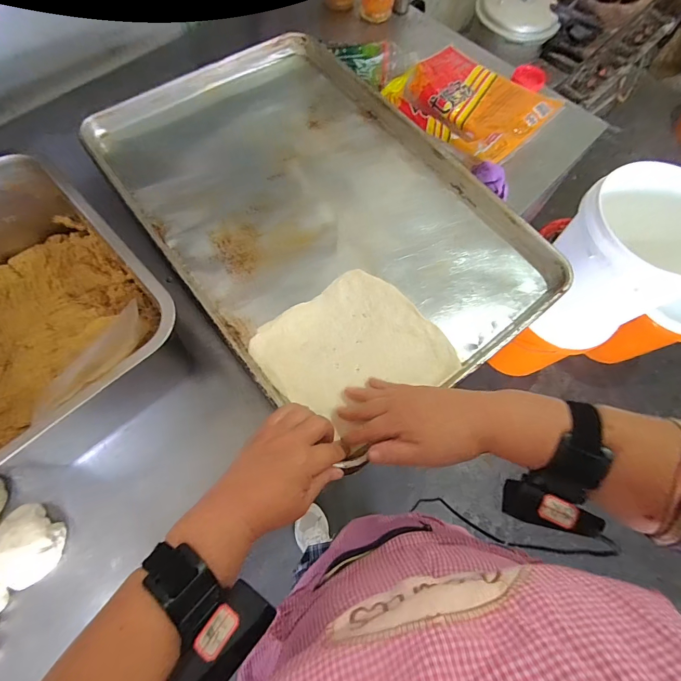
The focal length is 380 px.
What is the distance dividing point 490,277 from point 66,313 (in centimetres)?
56.4

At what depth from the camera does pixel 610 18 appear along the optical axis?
1.515 m

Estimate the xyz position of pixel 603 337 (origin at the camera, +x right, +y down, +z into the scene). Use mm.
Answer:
(763, -8, 1088)

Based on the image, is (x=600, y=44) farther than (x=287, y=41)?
Yes

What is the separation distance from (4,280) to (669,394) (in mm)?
1994

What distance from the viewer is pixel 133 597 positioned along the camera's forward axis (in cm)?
26.2

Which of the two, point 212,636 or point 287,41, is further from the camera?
point 287,41

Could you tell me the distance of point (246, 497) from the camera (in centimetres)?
31.5

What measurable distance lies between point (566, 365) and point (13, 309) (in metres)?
1.579

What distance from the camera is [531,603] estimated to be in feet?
0.677

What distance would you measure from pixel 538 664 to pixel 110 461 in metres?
0.494

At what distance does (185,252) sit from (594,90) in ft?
6.429

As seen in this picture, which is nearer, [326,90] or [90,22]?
[326,90]

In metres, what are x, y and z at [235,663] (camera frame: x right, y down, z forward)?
(-0.070, 0.217, 0.252)

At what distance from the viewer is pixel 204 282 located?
1.540 feet

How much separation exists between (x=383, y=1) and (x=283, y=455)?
0.971m

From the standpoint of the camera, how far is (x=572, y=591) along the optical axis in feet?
0.692

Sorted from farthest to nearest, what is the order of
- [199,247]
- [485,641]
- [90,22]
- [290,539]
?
[290,539]
[90,22]
[199,247]
[485,641]

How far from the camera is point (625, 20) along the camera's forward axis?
5.259 feet

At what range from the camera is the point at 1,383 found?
0.451 m

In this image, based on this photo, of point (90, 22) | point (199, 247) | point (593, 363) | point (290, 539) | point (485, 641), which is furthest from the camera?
point (593, 363)

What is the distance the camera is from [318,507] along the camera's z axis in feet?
3.779

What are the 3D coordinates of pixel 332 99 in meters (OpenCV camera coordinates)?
(-0.012, -0.395, 0.614)
